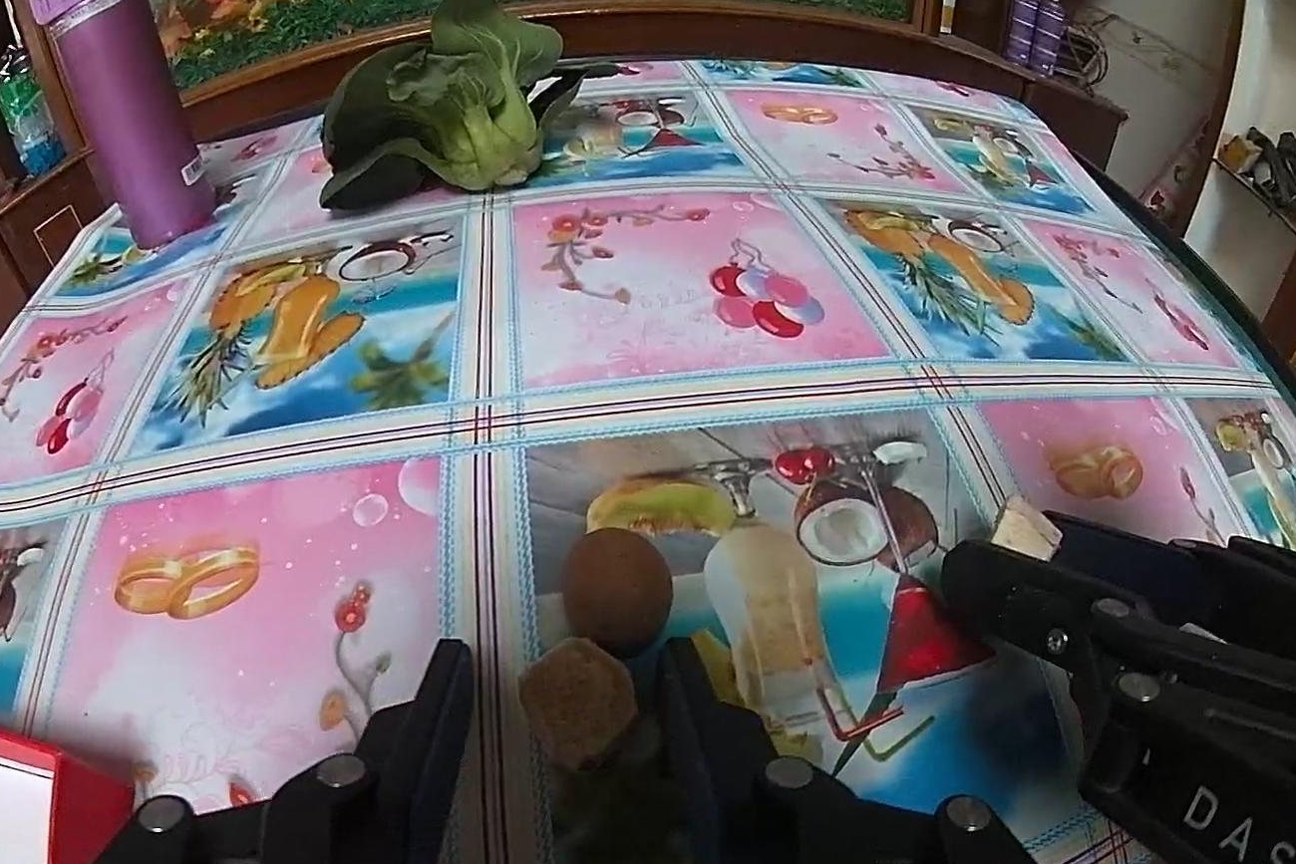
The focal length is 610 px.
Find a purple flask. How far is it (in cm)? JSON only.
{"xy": [121, 124], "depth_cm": 23.2}
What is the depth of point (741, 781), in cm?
7.6
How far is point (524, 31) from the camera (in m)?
0.237
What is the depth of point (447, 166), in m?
0.255
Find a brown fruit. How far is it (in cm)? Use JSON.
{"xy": [614, 573], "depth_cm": 12.4}
